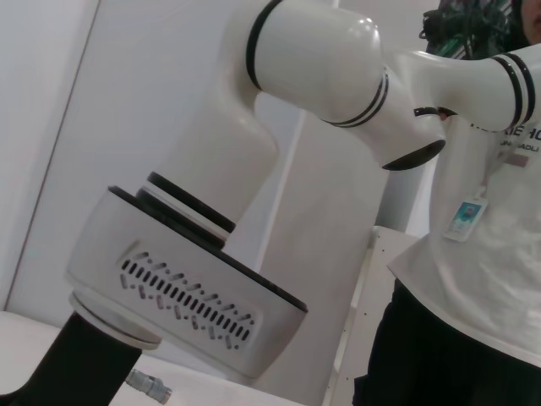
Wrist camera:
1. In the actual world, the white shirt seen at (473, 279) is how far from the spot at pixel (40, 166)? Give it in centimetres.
~82.6 cm
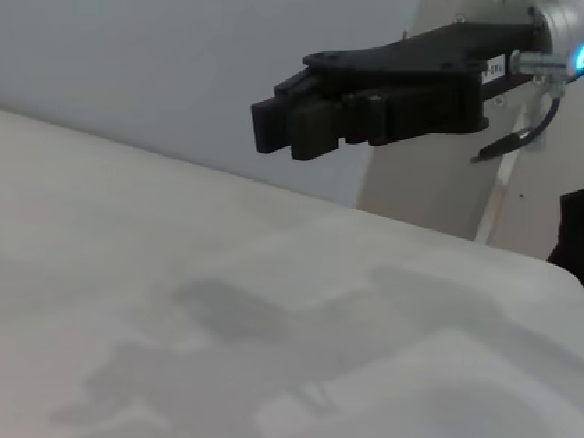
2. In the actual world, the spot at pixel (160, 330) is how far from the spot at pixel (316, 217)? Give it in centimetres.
~26.8 cm
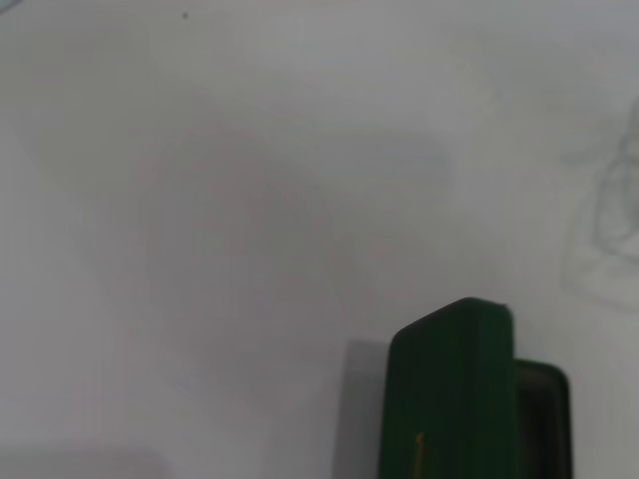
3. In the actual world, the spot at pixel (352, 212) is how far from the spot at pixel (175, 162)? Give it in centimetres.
~9.5 cm
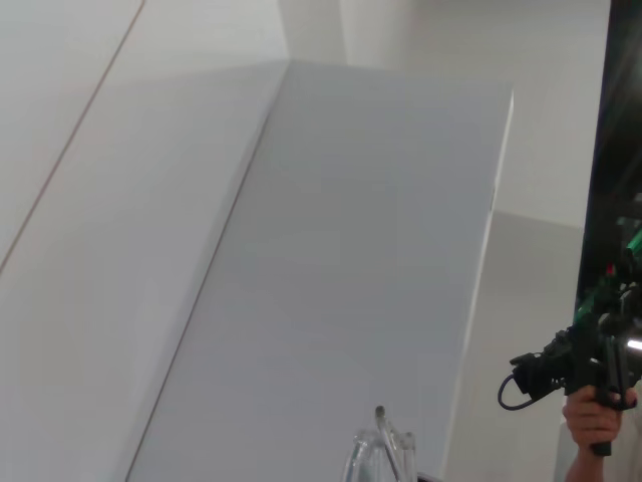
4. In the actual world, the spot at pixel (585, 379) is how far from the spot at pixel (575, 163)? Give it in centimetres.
~138.5 cm
